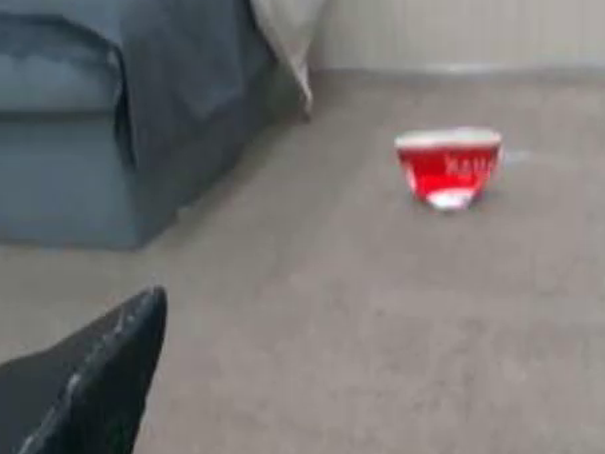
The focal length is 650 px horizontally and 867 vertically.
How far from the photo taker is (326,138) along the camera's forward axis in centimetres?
128.2

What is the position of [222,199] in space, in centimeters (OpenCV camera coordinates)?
(-12.9, -3.0, 111.9)

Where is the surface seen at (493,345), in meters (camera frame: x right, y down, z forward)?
(0.214, 0.100, 0.709)

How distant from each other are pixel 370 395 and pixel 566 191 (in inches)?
19.26

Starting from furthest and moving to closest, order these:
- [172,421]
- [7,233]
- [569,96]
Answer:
[569,96] > [7,233] > [172,421]

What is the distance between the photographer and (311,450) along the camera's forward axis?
2.046 feet

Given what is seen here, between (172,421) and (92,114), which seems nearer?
(172,421)

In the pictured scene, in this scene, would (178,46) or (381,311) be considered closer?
(381,311)

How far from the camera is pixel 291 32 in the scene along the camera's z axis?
1280 millimetres

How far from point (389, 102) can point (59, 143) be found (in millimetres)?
675

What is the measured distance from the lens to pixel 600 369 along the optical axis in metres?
0.65

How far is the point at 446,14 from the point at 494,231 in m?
0.67

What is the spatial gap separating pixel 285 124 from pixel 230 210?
0.32 meters

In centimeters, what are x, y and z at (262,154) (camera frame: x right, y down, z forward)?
(-7.1, -9.8, 125.8)

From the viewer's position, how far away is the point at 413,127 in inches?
49.98

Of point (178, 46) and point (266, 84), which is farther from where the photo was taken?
point (266, 84)

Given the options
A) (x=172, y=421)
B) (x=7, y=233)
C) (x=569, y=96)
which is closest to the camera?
(x=172, y=421)

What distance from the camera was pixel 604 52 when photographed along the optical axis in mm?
1400

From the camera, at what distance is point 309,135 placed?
4.282 ft

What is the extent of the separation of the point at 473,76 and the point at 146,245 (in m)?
0.81

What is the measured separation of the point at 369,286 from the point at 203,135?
1.316 feet

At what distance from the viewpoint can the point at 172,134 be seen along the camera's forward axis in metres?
1.00

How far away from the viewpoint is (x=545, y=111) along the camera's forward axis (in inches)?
48.98
